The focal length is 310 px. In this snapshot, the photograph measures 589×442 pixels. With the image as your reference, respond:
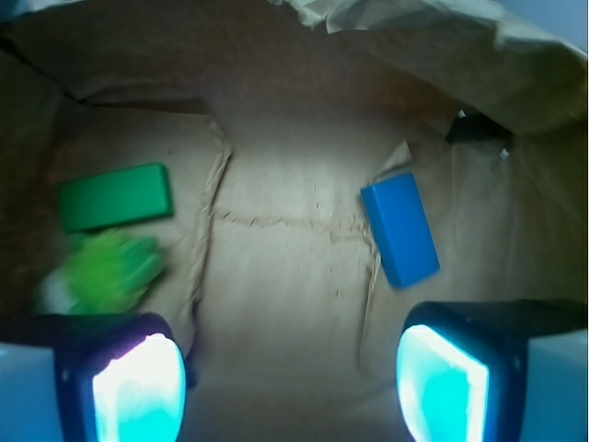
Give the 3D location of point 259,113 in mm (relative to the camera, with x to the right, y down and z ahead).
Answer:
(-13, -71, 192)

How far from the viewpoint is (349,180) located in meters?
0.19

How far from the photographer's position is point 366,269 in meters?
0.19

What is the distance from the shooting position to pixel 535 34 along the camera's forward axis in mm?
75

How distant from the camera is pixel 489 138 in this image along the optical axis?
17.9cm

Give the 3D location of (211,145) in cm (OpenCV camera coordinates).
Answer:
(-4.3, -5.1, 19.2)

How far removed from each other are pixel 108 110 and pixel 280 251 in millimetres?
142

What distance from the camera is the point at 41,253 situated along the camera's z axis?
174mm

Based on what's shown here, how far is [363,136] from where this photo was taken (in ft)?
0.63

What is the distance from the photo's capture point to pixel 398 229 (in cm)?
17.4

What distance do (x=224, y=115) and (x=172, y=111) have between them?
0.03 meters

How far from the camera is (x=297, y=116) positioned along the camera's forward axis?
0.631 ft

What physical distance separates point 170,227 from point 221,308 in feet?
0.19

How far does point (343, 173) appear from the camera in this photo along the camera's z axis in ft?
0.63

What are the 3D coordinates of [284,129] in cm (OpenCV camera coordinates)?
(0.3, -6.1, 19.3)

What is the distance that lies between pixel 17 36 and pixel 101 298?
129 mm

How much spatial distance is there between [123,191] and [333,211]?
0.13 metres

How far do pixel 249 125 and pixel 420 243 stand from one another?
12.7 cm
